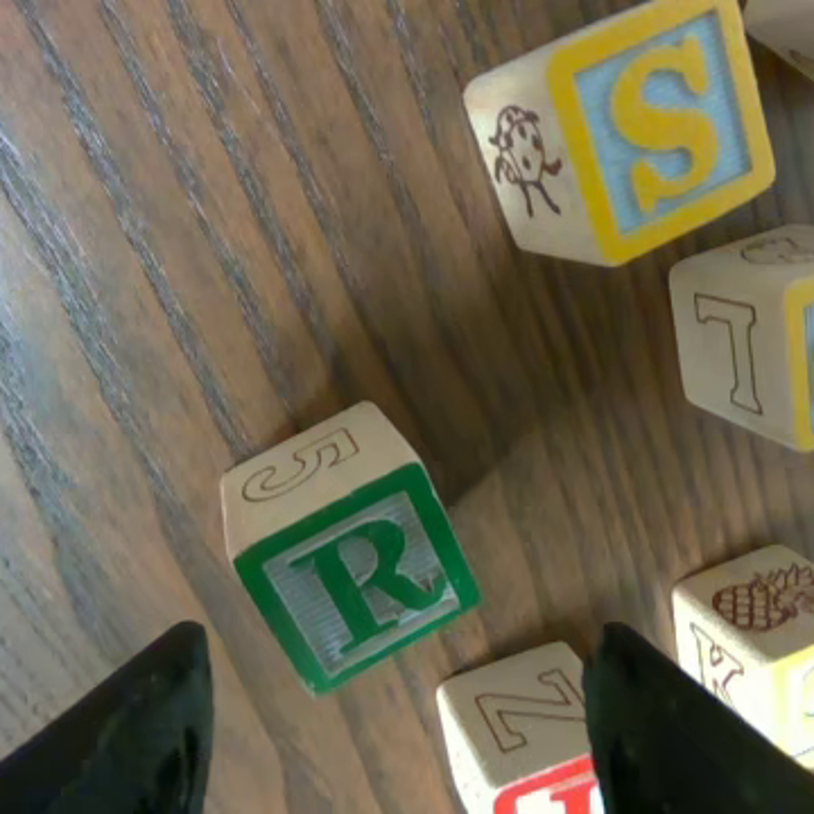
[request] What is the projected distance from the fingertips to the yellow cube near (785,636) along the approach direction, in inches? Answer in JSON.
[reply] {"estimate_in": 1.4}
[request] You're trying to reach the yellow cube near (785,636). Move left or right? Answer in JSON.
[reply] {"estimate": "right"}
